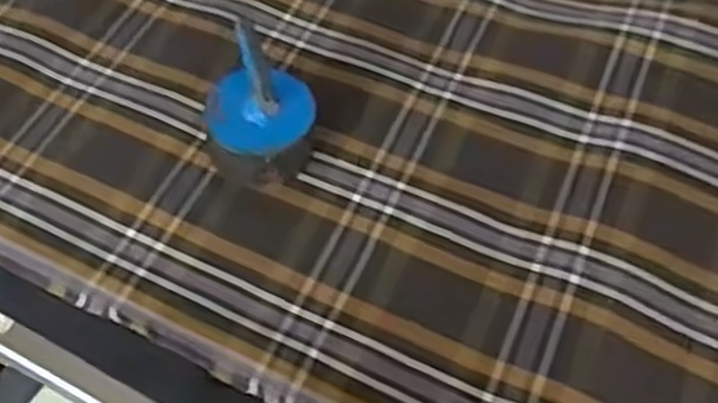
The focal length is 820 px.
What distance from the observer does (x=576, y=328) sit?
611 mm

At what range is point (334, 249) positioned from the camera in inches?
25.36

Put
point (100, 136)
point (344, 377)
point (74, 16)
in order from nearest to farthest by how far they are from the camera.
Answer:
point (344, 377)
point (100, 136)
point (74, 16)

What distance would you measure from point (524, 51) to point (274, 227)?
0.939 ft

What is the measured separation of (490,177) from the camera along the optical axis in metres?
0.69

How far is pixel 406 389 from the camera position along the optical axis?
0.59 m

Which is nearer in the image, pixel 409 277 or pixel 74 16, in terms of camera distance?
pixel 409 277

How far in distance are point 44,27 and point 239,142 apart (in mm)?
269

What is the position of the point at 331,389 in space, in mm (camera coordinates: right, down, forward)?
(-21, 126, 580)

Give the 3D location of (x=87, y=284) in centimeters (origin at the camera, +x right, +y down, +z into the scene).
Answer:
(-20.5, 6.2, 60.8)

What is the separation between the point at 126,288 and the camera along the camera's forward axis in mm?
610

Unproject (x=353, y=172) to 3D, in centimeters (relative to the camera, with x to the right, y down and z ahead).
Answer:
(-0.6, -2.5, 68.3)

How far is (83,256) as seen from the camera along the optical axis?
0.63m

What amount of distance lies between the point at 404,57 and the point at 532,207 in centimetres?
18.4

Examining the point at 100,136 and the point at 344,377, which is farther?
the point at 100,136

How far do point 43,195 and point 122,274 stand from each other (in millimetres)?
107

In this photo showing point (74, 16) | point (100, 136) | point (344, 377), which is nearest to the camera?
point (344, 377)

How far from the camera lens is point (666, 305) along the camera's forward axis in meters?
0.63

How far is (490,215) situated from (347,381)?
178mm

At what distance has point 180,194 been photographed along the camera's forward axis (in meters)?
0.66

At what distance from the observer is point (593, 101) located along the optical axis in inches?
28.63

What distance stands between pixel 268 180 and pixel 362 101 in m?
0.12
